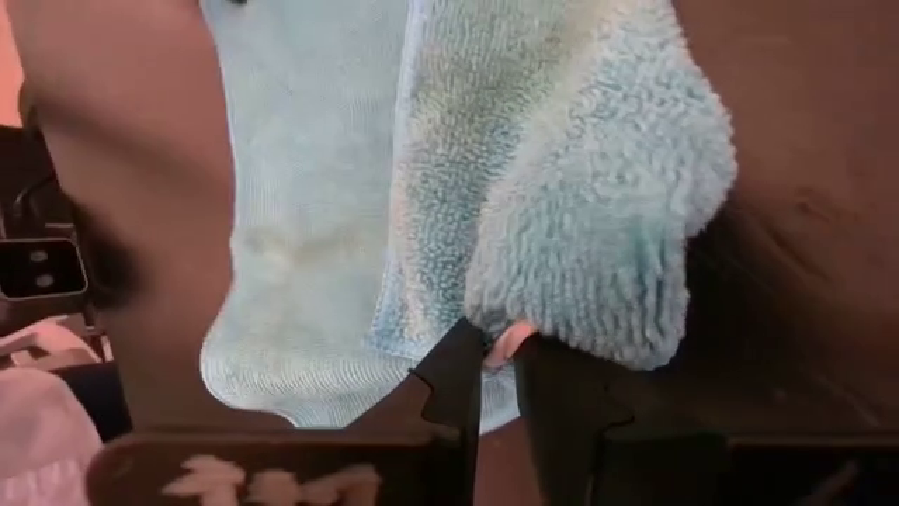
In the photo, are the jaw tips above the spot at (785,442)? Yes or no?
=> Yes.
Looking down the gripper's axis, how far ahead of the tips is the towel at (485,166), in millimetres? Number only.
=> 26
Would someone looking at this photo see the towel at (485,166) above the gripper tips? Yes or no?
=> Yes.
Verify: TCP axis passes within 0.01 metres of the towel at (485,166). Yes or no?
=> No.
